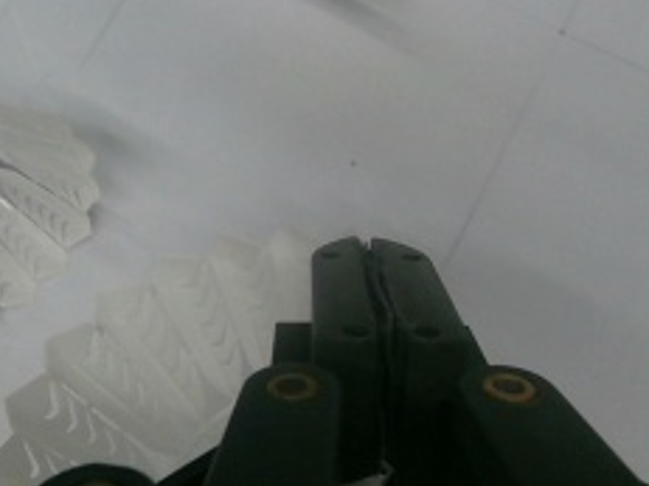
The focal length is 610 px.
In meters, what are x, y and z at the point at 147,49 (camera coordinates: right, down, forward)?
(-0.052, -0.057, 0.181)

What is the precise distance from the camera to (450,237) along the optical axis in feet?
0.550

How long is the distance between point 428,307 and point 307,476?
38mm

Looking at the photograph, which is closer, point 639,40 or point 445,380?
point 445,380

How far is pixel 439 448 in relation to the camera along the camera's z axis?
80 mm

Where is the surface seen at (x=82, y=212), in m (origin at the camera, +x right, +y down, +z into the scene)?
(-0.067, -0.008, 0.169)

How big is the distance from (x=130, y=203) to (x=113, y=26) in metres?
0.055

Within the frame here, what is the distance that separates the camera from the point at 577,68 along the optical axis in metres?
0.177

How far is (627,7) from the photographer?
180 mm

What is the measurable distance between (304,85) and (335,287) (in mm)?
97

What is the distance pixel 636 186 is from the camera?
0.556ft

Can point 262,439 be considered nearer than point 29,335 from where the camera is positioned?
Yes

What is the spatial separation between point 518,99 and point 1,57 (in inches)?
5.97

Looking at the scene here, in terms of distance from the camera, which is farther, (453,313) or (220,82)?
(220,82)

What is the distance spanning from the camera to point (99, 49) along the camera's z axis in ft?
0.596

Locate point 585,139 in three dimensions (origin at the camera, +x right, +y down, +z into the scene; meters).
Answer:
(0.073, -0.029, 0.173)

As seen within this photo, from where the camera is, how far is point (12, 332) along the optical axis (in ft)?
0.542

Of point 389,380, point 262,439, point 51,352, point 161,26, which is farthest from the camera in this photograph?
point 161,26

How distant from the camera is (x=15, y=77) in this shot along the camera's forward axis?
180 millimetres

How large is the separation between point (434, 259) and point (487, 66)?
0.192 feet

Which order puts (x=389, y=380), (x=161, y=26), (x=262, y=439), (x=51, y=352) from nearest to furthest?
(x=262, y=439) → (x=389, y=380) → (x=51, y=352) → (x=161, y=26)

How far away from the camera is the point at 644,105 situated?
0.571ft

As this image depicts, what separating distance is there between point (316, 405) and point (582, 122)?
13.7cm
